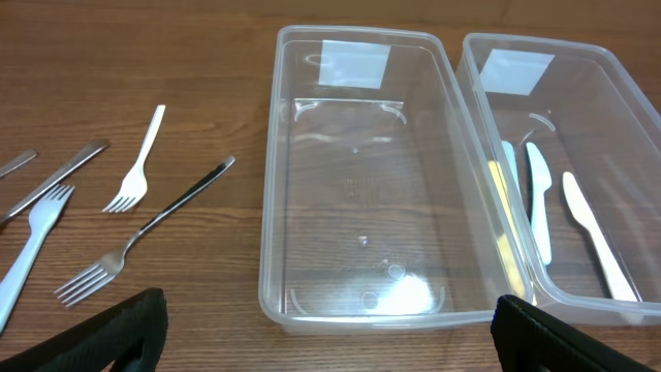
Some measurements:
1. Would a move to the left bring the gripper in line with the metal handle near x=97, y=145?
yep
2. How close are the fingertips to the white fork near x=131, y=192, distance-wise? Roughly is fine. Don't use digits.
thirty-three centimetres
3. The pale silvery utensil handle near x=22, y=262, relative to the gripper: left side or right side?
left
